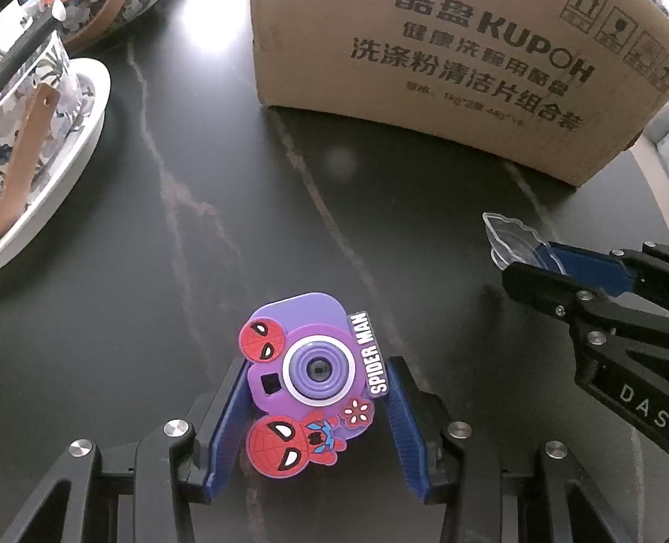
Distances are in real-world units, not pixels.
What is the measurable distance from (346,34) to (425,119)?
69 mm

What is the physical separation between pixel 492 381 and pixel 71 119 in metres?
0.30

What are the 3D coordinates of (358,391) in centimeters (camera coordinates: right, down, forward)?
(0.8, 4.1, 11.0)

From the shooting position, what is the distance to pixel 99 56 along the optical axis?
0.21 metres

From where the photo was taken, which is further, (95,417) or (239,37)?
(239,37)

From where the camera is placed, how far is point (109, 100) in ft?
0.62

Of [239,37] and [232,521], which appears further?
[239,37]

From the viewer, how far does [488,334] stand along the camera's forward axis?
0.15 m

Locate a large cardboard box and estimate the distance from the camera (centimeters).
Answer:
(452, 38), 12.0 centimeters

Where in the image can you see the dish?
[512, 238]

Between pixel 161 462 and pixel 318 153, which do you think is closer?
pixel 161 462

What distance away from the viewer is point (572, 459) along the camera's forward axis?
0.06m

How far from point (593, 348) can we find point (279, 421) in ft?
0.34

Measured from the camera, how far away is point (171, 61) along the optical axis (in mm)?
209

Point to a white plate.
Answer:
(91, 119)

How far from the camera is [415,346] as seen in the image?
14.4cm

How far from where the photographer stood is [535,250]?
15.3 cm

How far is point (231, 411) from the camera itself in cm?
8.7

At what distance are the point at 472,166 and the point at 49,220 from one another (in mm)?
265

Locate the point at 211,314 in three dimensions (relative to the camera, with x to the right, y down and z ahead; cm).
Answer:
(-5.4, 1.9, 14.1)

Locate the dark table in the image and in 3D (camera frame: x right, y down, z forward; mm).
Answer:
(153, 282), at (-86, 5, 143)
